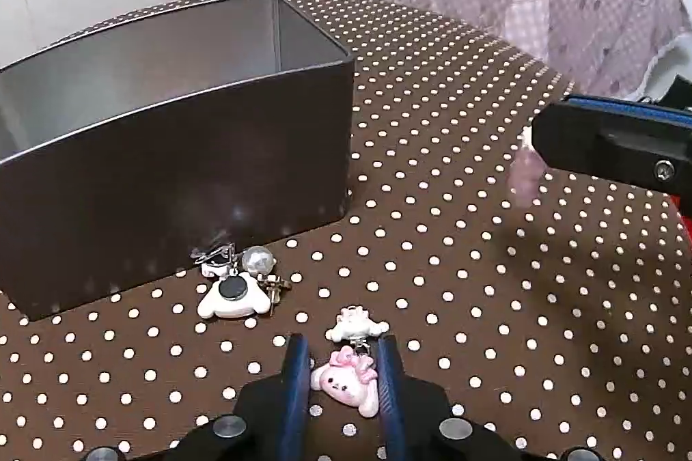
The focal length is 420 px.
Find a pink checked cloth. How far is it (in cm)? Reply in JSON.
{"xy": [589, 3], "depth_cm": 67.3}
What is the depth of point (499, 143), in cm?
20.6
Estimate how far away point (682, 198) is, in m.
0.07
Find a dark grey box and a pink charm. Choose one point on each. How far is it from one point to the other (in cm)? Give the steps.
Dark grey box: pixel (137, 144), depth ≈ 10.4 cm
Pink charm: pixel (346, 378), depth ≈ 11.9 cm
Offset across the image ≈ 8.8 cm
Depth offset = 11.9 − 10.4 = 1.5 cm
Total distance = √(offset across the image² + depth offset²) = √(8.8² + 1.5²) = 8.9 cm
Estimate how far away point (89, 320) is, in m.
0.13
